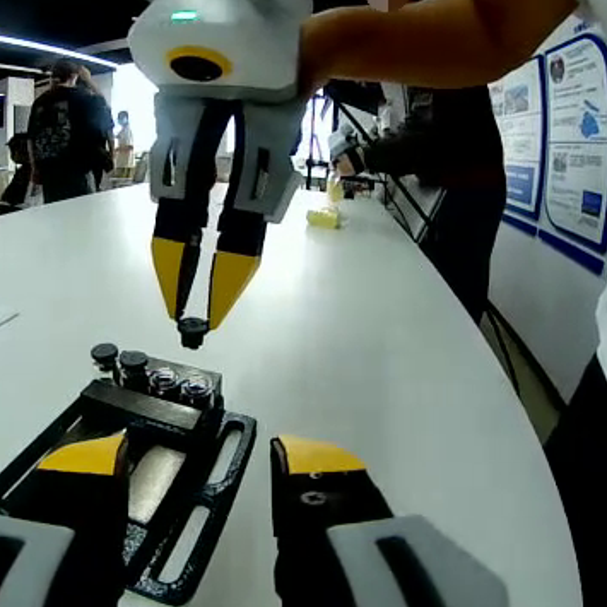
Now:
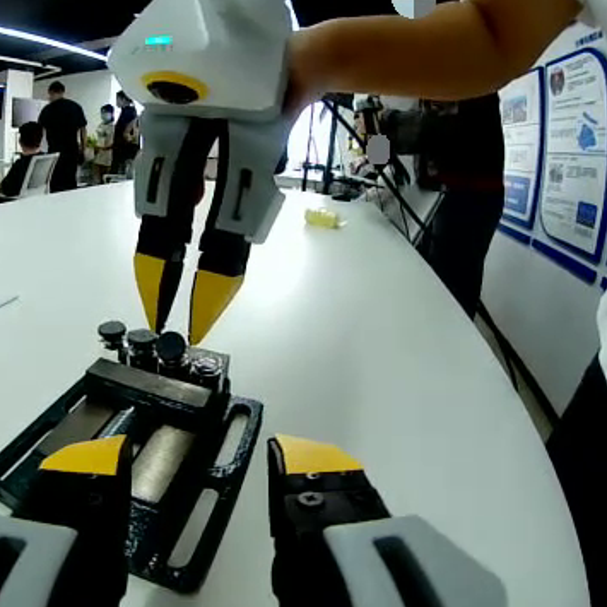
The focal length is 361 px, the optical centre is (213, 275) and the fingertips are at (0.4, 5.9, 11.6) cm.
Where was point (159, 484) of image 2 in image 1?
[150, 504]
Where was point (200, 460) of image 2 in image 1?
[191, 480]
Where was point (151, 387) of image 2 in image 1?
[142, 409]
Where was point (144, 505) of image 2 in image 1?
[135, 524]
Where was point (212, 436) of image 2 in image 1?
[203, 457]
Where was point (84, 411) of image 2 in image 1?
[80, 432]
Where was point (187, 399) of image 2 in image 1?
[177, 421]
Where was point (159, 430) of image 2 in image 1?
[151, 450]
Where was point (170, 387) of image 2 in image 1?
[160, 408]
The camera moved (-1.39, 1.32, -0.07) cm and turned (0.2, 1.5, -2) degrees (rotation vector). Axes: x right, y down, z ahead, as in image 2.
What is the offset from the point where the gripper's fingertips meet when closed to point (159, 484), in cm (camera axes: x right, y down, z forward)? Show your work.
Same point in image 1: (150, 504)
Lens distortion: too large to triangulate
Estimated depth ≈ 15.6 cm
Right of the camera ≈ -2.6 cm
Down from the camera ≈ 10.4 cm
From the fingertips = (right, down, depth) - fingertips = (-2.6, 10.4, 15.6) - (0.4, 5.9, 11.6) = (-3.0, 4.5, 4.0) cm
Would the fingertips close on that exact spot? no
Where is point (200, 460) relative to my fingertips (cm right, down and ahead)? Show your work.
Same point in image 1: (191, 480)
Lens distortion: too large to triangulate
Estimated depth ≈ 19.2 cm
Right of the camera ≈ -0.7 cm
Down from the camera ≈ 10.9 cm
From the fingertips = (right, down, depth) - fingertips = (-0.7, 10.9, 19.2) - (0.4, 5.9, 11.6) = (-1.1, 5.0, 7.6) cm
Would the fingertips close on that exact spot? no
